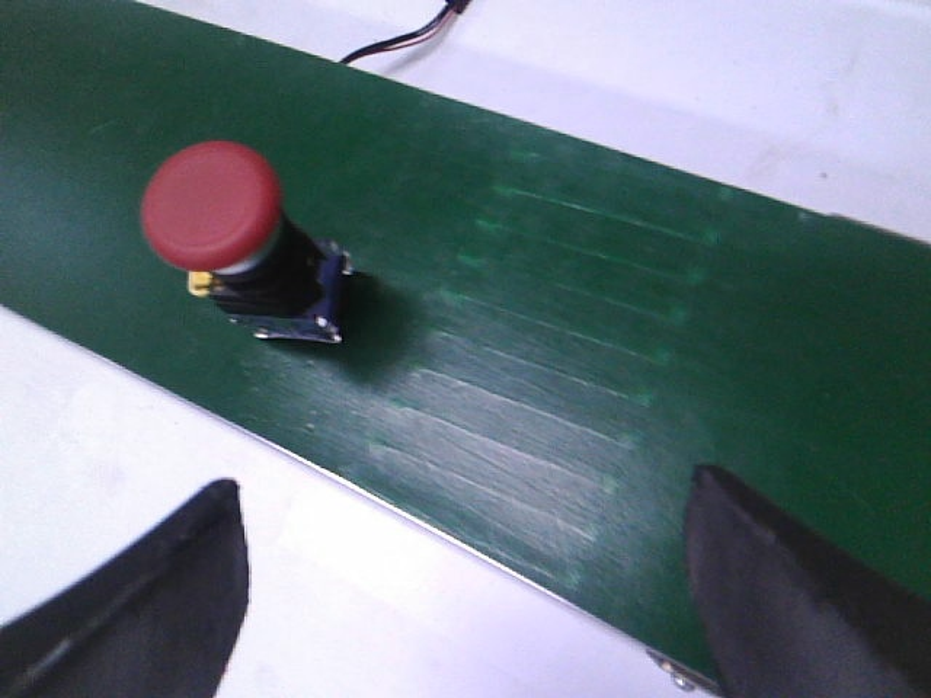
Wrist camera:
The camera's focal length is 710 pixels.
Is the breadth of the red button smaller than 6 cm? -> Yes.
